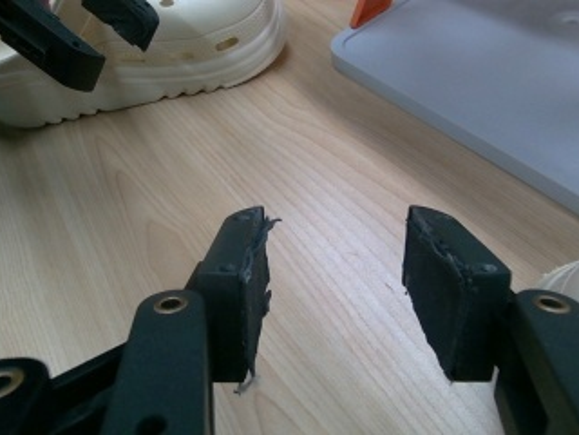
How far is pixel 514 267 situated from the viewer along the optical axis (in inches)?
7.32

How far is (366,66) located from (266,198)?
0.408 feet

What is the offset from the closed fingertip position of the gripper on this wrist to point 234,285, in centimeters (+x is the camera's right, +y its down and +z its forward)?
(-2.4, 0.6, -3.8)

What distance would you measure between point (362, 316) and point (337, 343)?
0.018m

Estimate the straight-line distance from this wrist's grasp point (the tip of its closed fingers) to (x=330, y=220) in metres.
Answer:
0.112

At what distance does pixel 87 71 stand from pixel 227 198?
100 mm

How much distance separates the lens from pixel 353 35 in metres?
0.301

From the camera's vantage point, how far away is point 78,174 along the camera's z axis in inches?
11.48

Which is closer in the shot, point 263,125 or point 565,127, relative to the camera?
point 565,127

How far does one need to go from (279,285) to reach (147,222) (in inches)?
3.97

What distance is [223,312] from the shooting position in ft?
0.246

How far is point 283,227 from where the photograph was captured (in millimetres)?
228

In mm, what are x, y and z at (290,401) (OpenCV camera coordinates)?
(1, 82, 174)

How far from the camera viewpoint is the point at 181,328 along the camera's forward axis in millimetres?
65

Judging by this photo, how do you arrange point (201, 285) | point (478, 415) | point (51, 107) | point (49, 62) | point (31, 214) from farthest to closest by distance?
point (51, 107) > point (31, 214) > point (49, 62) > point (478, 415) > point (201, 285)

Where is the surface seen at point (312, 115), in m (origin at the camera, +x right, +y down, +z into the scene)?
(0.016, -0.072, 0.275)

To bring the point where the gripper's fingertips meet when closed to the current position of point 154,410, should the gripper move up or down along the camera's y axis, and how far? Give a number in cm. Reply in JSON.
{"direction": "down", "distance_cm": 1.8}

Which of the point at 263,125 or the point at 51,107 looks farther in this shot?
the point at 51,107

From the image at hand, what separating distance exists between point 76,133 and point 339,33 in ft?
0.733

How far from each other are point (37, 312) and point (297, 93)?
22.0cm

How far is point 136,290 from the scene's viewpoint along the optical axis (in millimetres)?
225

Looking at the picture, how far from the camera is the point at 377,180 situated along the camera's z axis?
23.2cm

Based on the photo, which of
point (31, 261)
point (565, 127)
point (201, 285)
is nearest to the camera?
point (201, 285)

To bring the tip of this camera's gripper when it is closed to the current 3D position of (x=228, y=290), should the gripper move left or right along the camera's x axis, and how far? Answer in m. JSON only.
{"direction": "left", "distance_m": 0.025}

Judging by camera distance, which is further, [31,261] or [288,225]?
[31,261]

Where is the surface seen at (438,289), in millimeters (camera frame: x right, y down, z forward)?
(32, 15, 83)

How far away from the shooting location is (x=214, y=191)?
0.254m
